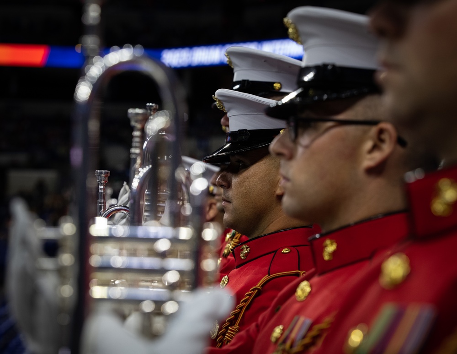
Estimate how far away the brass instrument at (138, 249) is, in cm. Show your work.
Opposite edges: (140, 46), (140, 334)
Actual size ≈ 34.0 cm
Size in pixels = 334 - 46 = 288 px
Focal length ≈ 1480 px
Depth = focal length · actual size / size in pixels = 1480 · 34.0 / 288 = 174.7 cm
